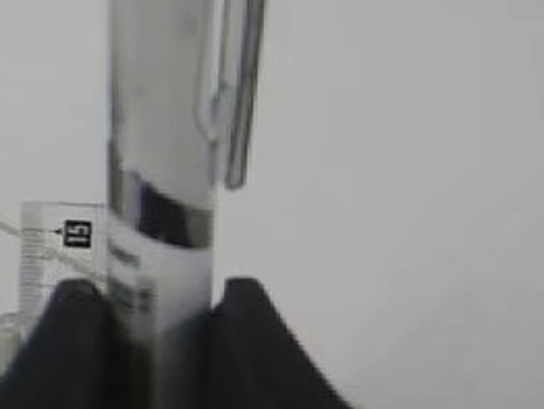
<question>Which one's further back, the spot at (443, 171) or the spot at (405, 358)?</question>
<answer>the spot at (443, 171)</answer>
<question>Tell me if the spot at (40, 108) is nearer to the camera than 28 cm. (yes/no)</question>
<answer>no</answer>
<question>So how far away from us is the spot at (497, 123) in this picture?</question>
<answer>44.7 cm</answer>
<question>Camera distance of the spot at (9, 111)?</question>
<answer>40.1 cm</answer>
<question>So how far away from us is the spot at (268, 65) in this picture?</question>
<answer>45.2 cm</answer>
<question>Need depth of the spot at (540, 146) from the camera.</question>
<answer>44.0 cm</answer>
